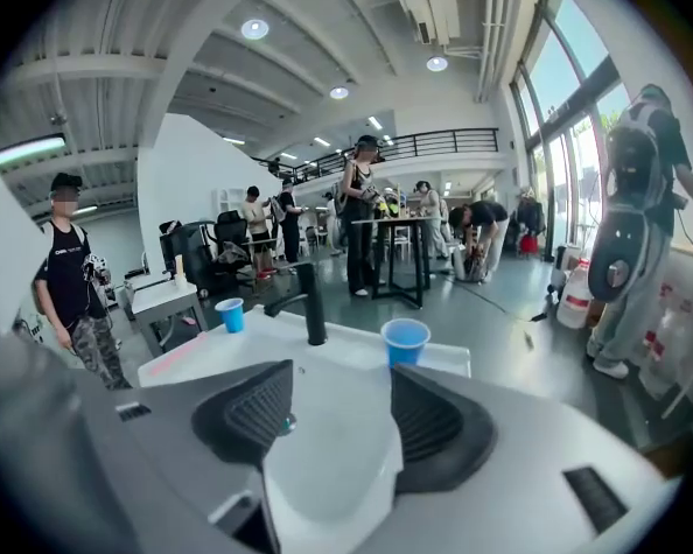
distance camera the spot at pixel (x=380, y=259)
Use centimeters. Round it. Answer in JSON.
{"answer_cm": 155}
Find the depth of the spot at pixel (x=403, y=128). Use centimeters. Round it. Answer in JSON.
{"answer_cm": 417}
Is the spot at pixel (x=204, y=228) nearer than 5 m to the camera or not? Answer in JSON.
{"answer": true}
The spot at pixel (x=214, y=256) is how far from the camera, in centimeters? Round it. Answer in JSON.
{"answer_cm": 219}
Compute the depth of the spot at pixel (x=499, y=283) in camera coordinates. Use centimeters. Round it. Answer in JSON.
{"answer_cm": 171}
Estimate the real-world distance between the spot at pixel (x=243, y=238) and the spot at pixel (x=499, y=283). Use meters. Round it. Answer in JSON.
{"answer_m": 3.39}
